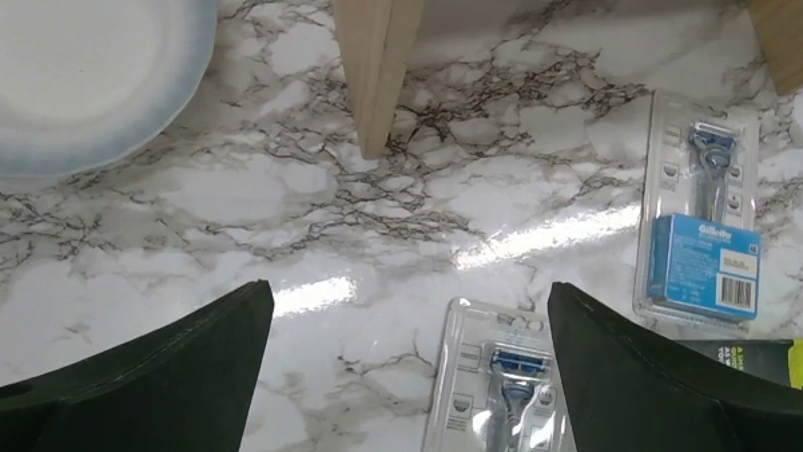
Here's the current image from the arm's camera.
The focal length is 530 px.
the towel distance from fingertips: Can't see any towel.
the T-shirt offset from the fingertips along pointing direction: T-shirt not found.
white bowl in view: Yes.
